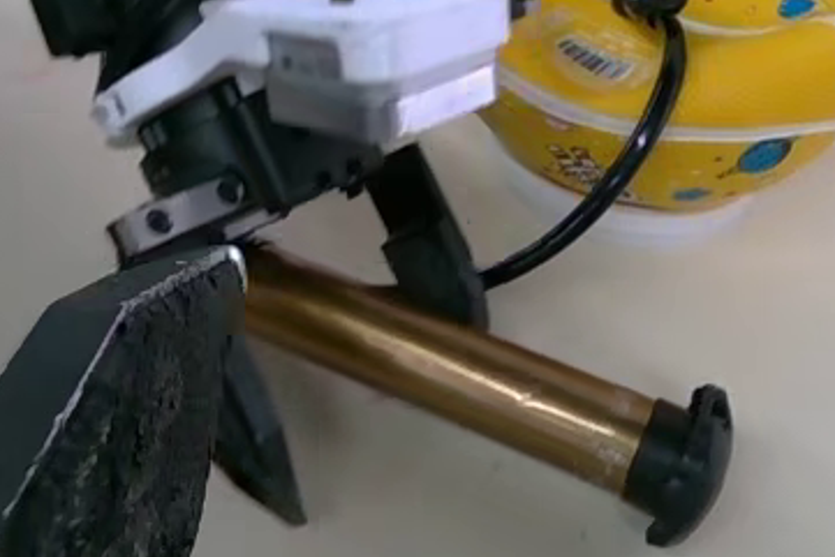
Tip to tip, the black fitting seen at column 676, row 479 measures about 1.7 in.
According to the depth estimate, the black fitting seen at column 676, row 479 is 8.9 in from the camera.
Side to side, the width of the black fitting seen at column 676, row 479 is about 0.9 in.
